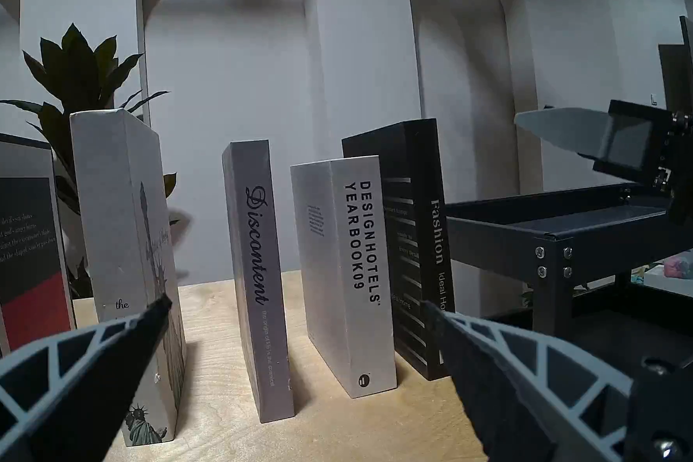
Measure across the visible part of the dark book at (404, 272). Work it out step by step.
Actual size ≈ 25.1 cm
Opposite edges: (388, 126), (415, 367)
Size in pixels = √((415 - 388)² + (367 - 126)²) = 243 px
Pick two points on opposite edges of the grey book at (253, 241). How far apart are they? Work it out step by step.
Actual size ≈ 23.8 cm
Opposite edges: (244, 141), (271, 420)
Size in pixels = √((271 - 244)² + (420 - 141)²) = 280 px
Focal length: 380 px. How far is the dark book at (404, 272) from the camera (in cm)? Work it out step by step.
Distance from the camera = focal length · actual size / size in pixels = 380 · 25.1 / 243 = 39.3 cm
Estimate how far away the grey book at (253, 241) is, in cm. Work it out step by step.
Distance from the camera = focal length · actual size / size in pixels = 380 · 23.8 / 280 = 32.3 cm
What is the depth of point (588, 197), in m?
0.809
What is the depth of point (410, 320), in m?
0.383
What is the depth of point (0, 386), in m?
0.061
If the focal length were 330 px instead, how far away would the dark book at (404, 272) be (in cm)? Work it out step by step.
Distance from the camera = focal length · actual size / size in pixels = 330 · 25.1 / 243 = 34.1 cm
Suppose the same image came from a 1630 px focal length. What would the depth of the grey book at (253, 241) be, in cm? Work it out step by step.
Distance from the camera = focal length · actual size / size in pixels = 1630 · 23.8 / 280 = 138.6 cm
